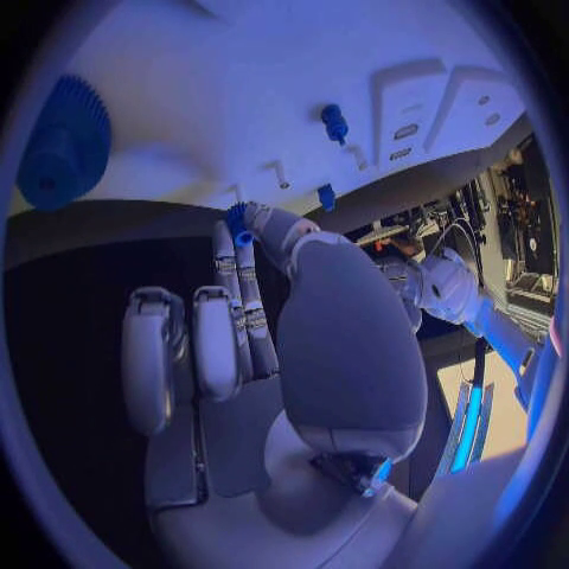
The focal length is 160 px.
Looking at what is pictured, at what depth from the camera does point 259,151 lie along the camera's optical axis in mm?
100

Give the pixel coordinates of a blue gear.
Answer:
[63,142]

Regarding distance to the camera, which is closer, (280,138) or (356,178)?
(280,138)

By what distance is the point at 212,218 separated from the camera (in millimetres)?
176

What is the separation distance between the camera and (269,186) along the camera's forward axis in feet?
0.492

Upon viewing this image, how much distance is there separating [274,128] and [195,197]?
80 millimetres

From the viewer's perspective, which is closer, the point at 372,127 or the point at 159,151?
the point at 159,151

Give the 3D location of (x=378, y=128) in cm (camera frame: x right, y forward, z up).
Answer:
(7.8, 8.8, 9.8)

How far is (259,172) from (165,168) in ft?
0.244

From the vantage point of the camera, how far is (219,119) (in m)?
0.066

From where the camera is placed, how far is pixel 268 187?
15.0cm

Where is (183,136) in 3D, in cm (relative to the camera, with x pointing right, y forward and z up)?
(-5.3, 6.5, 6.6)

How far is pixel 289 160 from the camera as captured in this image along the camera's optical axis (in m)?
0.120

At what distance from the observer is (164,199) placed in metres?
0.102

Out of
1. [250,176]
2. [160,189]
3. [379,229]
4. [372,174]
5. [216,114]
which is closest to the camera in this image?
[216,114]

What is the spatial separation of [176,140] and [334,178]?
165 millimetres

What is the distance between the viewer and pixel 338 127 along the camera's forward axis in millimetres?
77

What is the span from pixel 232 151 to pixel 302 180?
0.088 metres
